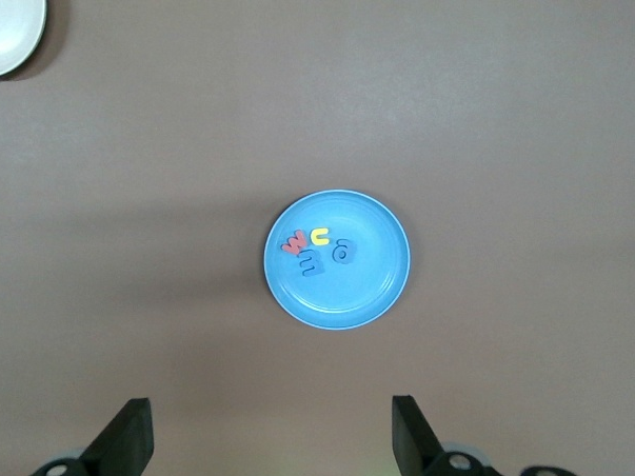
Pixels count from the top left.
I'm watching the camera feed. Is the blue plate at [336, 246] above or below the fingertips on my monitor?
In the image, the blue plate at [336, 246] is above the fingertips.
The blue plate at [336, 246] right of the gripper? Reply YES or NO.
YES.
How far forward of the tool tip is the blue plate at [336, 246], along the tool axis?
About 16.0 in along the axis.
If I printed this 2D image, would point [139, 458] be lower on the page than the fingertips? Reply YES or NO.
YES.
